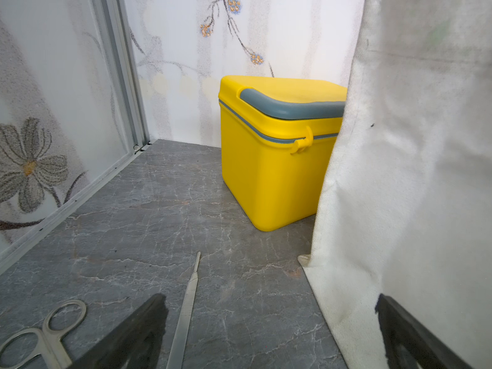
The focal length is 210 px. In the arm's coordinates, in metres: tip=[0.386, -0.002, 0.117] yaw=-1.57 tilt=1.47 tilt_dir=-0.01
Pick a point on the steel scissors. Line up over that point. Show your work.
Steel scissors: at (41, 337)
Going straight down, the gripper lands: below the image
Gap right in the image ~ -0.160 m
Gap up in the image ~ 0.020 m
Image right, in the arm's axes = (cos(yaw), sin(yaw)) = (cos(-1.57), sin(-1.57)) = (0.001, -1.000)
Image up, in the arm's axes = (-sin(yaw), cos(yaw)) = (1.000, 0.001)
Move = gap right * image right + gap up * image up = -0.160 * (0.001, -1.000) + 0.020 * (1.000, 0.001) = (0.020, 0.160) m
New position = tip + move = (0.386, -0.002) + (0.020, 0.160) = (0.406, 0.158) m
Length of the move = sqrt(0.020**2 + 0.160**2) = 0.161 m
Already lined up (within 0.02 m)? 0.161 >= 0.02, so no
